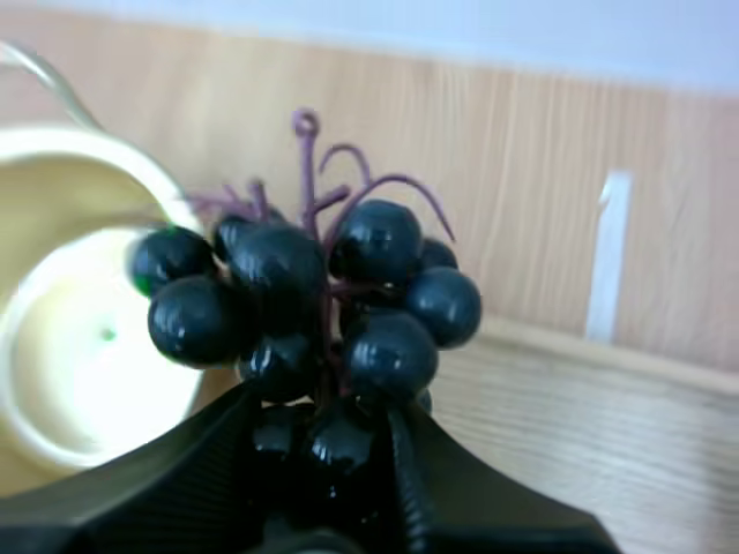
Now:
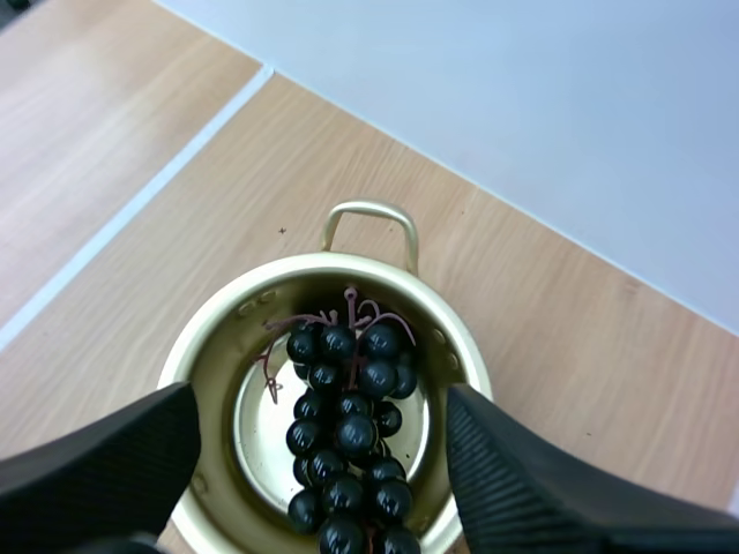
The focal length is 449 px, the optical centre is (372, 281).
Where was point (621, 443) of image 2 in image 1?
[457, 241]
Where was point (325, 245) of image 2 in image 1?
out of view
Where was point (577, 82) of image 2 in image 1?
out of view
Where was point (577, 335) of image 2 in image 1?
[376, 142]
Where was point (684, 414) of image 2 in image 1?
[522, 180]
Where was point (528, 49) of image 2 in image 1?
out of view
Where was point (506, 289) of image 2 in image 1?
[281, 125]
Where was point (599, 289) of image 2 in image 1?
[389, 81]
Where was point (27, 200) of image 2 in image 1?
out of view
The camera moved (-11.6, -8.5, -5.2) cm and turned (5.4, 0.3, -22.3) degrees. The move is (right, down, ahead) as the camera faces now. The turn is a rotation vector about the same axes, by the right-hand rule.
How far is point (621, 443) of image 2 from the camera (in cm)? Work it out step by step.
Same point in image 1: (457, 241)
Lens distortion: small
With the camera's turn undone = (457, 241) rotated by (-5.4, -0.3, 22.3) degrees = (455, 317)
Shift in x = 455 - 621 = -166 px
Pixels from centre = 455 - 372 = 83 px
Depth = (focal length * move right - pixels from centre * move ahead) / shift = (449 * (-11.6) - 83 * (-5.2)) / (-166) = (-5208.4 - (-431.6)) / (-166) = -4776.8 / (-166) = 28.8 cm
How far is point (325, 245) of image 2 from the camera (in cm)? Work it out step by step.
Same point in image 1: out of view, so can't triangulate
Depth by eye ≈ 25.6 cm
